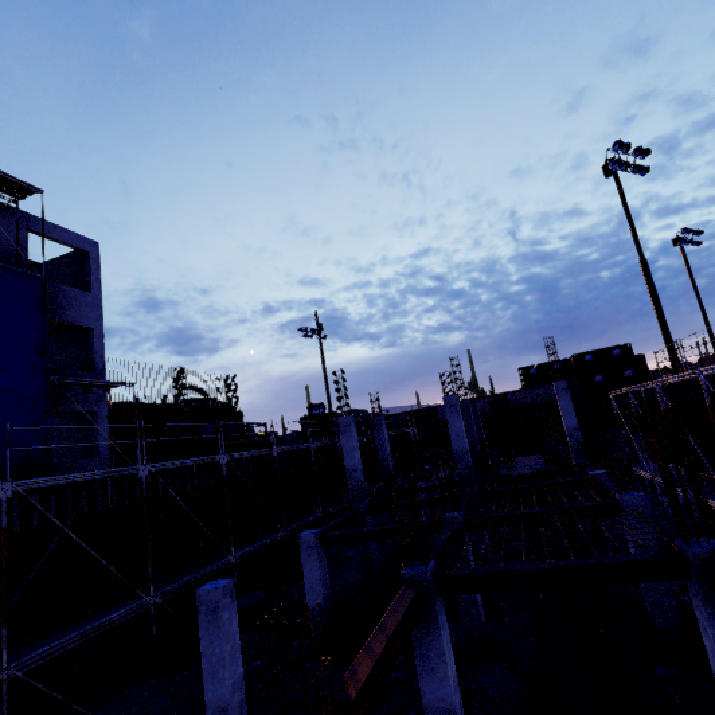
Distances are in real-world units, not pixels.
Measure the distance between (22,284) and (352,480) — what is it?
50.3 feet

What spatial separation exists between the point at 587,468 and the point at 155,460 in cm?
2124

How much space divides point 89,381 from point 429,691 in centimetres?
1750

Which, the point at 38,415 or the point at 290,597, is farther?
the point at 290,597

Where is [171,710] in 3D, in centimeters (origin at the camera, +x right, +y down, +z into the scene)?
(-492, 941, 1167)

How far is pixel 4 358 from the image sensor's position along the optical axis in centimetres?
1561

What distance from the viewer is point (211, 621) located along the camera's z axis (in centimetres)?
992

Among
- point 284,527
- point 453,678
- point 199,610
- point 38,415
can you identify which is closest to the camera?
point 453,678

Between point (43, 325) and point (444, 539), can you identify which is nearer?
point (444, 539)

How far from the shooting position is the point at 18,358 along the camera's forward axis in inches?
631

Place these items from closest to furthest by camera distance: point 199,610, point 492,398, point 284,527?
point 199,610, point 284,527, point 492,398

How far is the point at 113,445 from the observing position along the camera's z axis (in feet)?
68.5

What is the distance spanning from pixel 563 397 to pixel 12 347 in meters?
23.7

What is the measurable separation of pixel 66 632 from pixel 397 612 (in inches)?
386

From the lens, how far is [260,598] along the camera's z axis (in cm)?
1872

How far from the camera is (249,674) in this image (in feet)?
43.7

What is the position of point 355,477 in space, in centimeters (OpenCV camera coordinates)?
(-4, 548, 1954)

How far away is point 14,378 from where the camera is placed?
51.7 ft

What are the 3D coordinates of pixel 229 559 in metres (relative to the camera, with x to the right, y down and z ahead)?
(-4.97, 7.93, 17.05)

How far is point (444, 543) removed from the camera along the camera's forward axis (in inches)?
423

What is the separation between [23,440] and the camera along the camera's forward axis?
1559 centimetres

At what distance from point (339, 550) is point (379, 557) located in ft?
9.86
